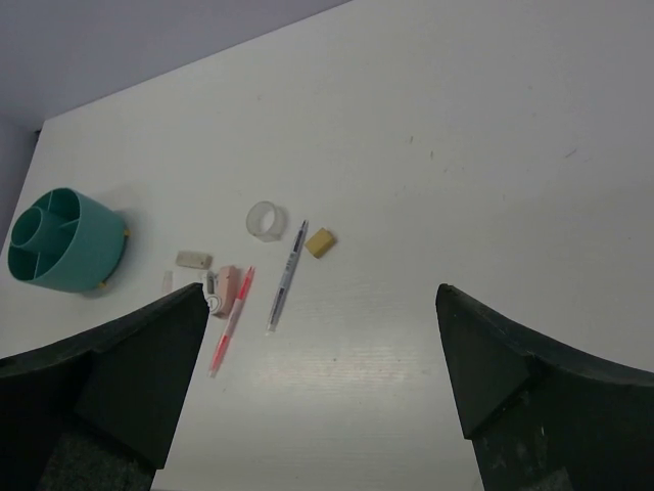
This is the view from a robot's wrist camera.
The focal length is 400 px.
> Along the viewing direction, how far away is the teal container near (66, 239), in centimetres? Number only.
57.5
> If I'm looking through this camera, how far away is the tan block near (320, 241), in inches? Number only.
19.3
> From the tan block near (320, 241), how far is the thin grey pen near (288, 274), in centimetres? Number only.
5.8
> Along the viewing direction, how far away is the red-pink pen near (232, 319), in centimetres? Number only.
51.3
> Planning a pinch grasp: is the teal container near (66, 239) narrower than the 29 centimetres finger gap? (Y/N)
Y
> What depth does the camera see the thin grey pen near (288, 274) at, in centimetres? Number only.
50.0
